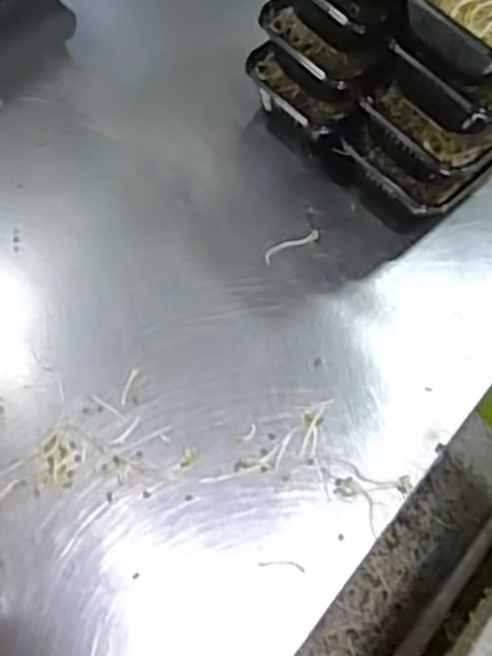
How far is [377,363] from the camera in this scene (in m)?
0.71

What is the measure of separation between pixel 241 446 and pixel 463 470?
0.94m

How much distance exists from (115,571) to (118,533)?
2.7cm

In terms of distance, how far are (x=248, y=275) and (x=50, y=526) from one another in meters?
0.27

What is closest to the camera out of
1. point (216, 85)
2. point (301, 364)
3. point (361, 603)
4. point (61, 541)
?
point (61, 541)

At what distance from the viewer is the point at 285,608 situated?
25.20 inches

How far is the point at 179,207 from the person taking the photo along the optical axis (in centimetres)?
74.8

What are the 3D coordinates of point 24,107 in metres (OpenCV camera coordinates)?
(-0.232, -0.230, 0.778)

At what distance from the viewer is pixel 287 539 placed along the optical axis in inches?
25.66

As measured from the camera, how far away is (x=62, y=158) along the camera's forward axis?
752 mm

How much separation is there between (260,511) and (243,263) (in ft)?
0.71

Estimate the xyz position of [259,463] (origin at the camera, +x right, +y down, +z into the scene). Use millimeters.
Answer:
(9, 105, 669)

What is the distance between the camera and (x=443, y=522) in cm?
149.5

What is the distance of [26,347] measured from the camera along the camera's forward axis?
68.3cm

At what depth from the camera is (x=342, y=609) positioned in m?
1.42

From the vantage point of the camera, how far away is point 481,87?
61.5cm

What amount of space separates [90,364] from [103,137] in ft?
0.77

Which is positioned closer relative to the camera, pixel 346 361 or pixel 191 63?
pixel 346 361

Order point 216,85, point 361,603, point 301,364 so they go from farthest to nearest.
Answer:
point 361,603
point 216,85
point 301,364

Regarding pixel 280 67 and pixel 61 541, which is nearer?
pixel 61 541

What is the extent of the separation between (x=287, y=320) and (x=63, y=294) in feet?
0.67

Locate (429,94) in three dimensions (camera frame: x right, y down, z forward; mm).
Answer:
(159, -202, 663)

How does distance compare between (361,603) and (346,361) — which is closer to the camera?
(346,361)
